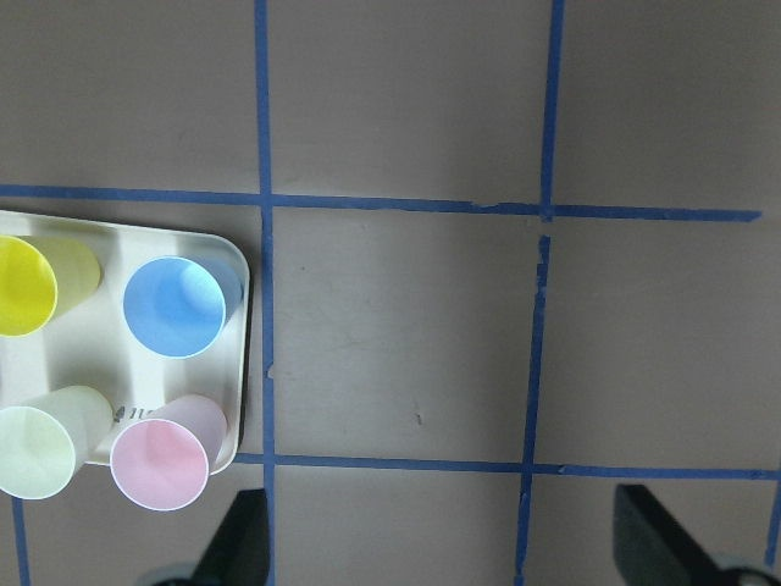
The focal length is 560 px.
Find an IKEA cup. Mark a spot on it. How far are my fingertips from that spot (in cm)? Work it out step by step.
Where the fingertips would meet: at (437, 497), depth ≈ 16.0 cm
IKEA cup: at (50, 434), depth ≈ 44.7 cm
Ahead = object depth - fingertip depth = 44.7 - 16.0 = 28.7 cm
Right of the fingertips ≈ -28.6 cm
Down from the fingertips ≈ 5.4 cm
Total distance = √(ahead² + right² + down²) = √(28.7² + (-28.6)² + 5.4²) = 40.9 cm
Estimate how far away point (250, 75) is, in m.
0.449
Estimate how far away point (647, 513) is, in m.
0.128
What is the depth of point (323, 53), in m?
0.447
